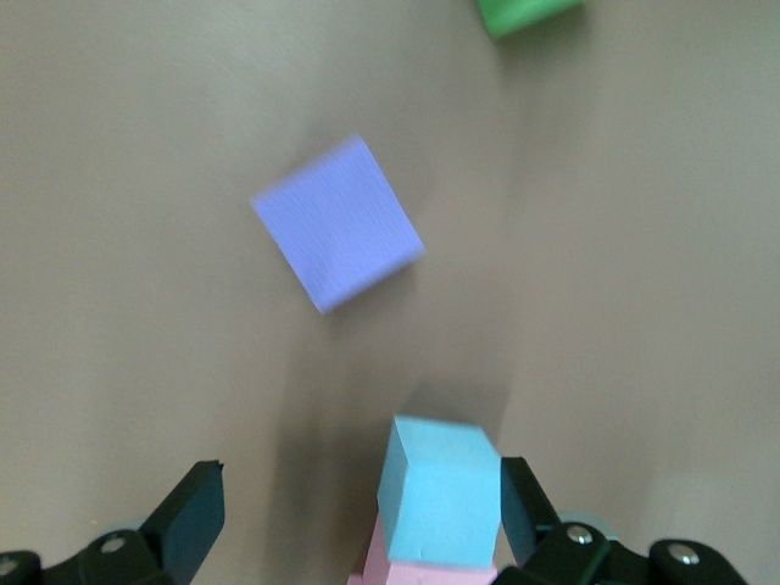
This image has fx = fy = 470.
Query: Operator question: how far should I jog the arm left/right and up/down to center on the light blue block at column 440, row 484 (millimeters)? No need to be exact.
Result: 38 to the right and 55 down
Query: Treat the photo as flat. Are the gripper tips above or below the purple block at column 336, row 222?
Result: below
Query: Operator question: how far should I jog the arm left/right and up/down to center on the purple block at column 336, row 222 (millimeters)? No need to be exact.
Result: 16 to the left and 87 up
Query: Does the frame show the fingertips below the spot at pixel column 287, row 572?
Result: no
